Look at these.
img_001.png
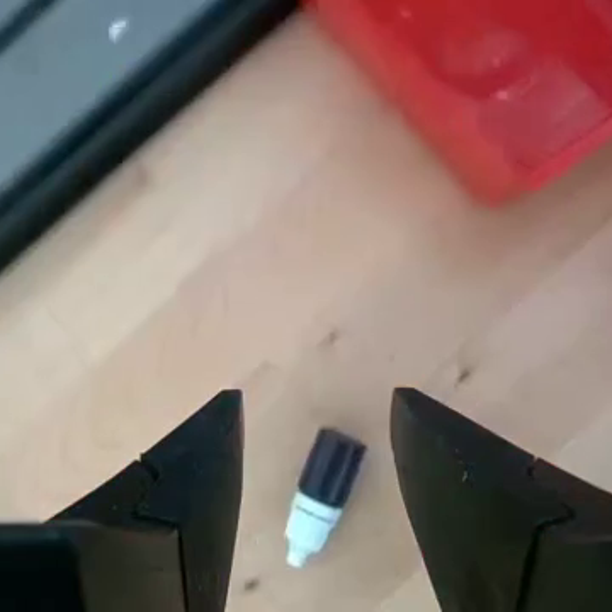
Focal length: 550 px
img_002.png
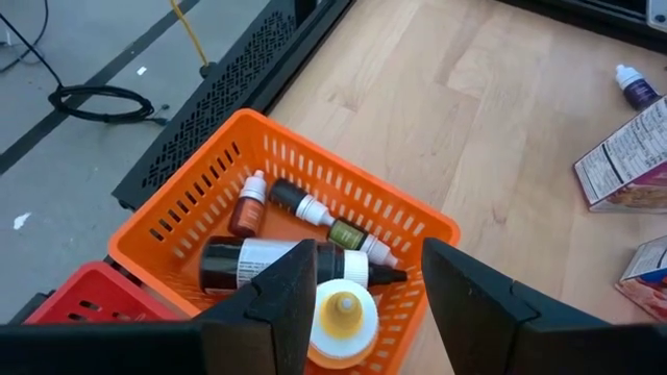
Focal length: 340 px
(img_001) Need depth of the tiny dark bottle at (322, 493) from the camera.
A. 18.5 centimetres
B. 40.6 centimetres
A
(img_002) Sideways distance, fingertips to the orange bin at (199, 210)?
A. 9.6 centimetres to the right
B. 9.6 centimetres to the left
B
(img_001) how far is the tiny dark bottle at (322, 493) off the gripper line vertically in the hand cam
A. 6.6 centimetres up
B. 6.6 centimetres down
B
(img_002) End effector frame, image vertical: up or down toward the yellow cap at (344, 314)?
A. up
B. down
B
